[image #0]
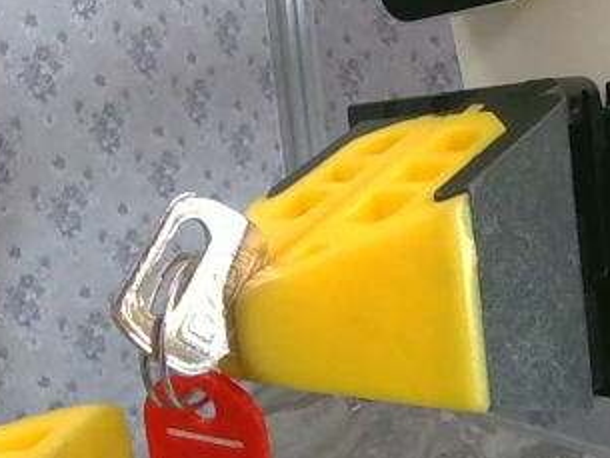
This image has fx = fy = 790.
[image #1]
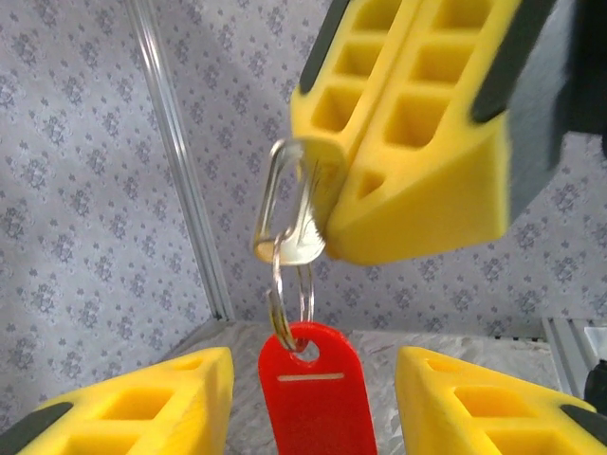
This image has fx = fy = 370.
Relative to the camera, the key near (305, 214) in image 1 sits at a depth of 0.073 meters.
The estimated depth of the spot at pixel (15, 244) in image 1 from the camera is 0.571 meters.
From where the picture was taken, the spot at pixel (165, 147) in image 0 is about 0.834 meters away.
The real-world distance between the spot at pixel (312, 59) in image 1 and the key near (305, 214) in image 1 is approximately 0.043 meters.
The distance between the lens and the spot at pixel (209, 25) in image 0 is 0.851 meters.
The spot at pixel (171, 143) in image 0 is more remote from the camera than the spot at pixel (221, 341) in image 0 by 0.721 meters.
